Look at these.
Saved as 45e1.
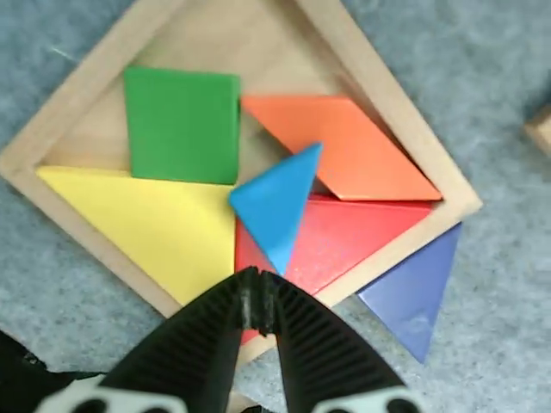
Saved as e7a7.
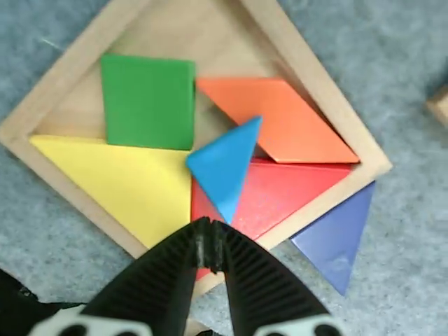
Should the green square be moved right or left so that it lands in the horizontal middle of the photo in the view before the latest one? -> right
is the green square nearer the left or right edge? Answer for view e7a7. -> left
